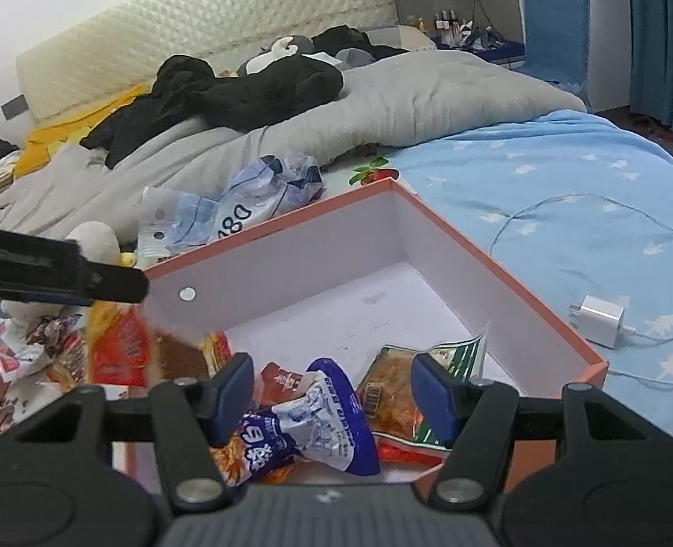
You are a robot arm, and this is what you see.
**Which of the spot at pixel (517, 184) or the spot at pixel (653, 33) is the shorter distance from the camera?**
the spot at pixel (517, 184)

**Need to know if the spot at pixel (298, 139) is further from the camera than the spot at pixel (295, 509). (yes/no)**
yes

**Estimate the distance from the camera to the spot at pixel (548, 315). Report lengths in m.**
0.279 meters

**depth from camera for the spot at pixel (640, 306)
Report lengths in m.**
0.394 meters

**Estimate how far from the lens the spot at pixel (331, 179) is. Report lengths in m.**
0.796 meters

**I'd like to know the distance between the spot at pixel (295, 509) and the spot at pixel (298, 139). Report lengths in m.**
0.793 meters

